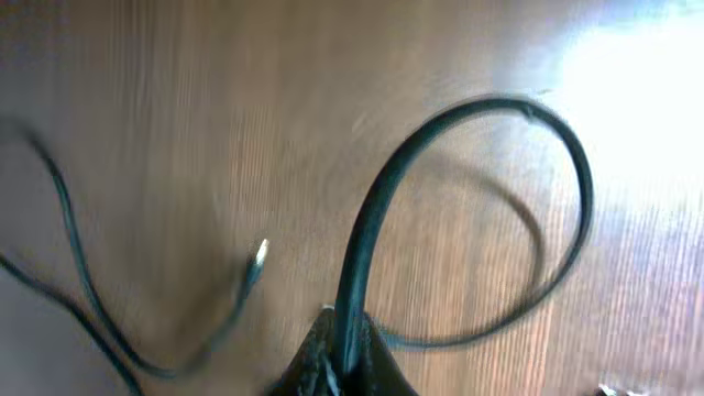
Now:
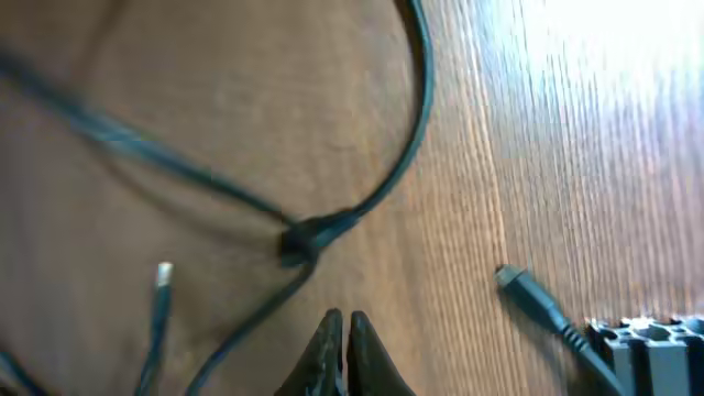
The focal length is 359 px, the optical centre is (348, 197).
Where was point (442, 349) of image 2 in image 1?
[476, 377]
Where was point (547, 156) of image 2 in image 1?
[605, 249]
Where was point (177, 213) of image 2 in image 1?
[285, 205]
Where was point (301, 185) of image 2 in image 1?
[400, 213]
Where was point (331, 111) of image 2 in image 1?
[444, 164]
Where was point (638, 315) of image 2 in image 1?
[643, 393]
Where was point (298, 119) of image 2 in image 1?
[414, 161]
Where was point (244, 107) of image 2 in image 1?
[372, 138]
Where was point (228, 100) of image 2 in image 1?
[360, 129]
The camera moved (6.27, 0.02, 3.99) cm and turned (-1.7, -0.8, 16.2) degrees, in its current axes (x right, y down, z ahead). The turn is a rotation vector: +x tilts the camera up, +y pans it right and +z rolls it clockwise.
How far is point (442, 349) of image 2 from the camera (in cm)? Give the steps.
In image 1: (476, 377)
Lens distortion: small
Without the rotation = (476, 377) rotated by (1.7, 0.8, -16.2) degrees = (523, 322)
Disparity in x = 523 - 442 = 81 px
Pixels from centre = 523 - 348 = 175 px
Depth = (focal length * move right - pixels from centre * move ahead) / disparity = (359 * 6.27 - 175 * 3.99) / 81 = (2250.93 - 698.25) / 81 = 1552.68 / 81 = 19.2 cm
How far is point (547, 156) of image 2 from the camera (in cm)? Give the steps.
In image 1: (605, 249)
Lens distortion: small
Without the rotation = (605, 249) rotated by (1.7, 0.8, -16.2) degrees = (615, 164)
Disparity in x = 615 - 547 = 68 px
Pixels from centre = 615 - 348 = 267 px
Depth = (focal length * move right - pixels from centre * move ahead) / disparity = (359 * 6.27 - 267 * 3.99) / 68 = (2250.93 - 1065.33) / 68 = 1185.6 / 68 = 17.4 cm
